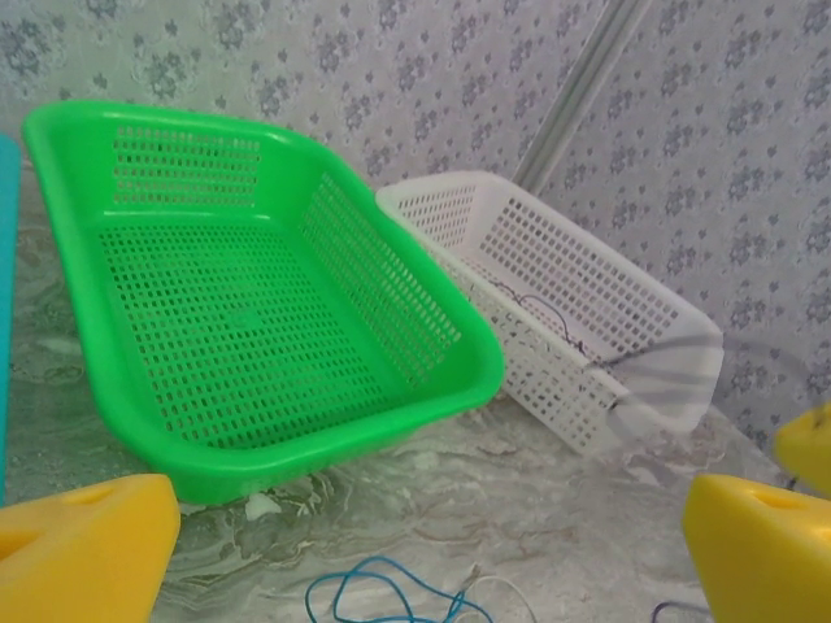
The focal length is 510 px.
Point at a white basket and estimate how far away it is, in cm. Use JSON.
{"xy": [503, 245], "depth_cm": 67.3}
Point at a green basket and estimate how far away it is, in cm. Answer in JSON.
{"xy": [273, 334], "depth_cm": 43.2}
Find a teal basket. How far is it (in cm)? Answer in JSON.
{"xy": [9, 155], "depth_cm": 31.8}
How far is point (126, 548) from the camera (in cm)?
8.0
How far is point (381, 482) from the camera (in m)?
0.371
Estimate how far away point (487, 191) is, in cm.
65.6
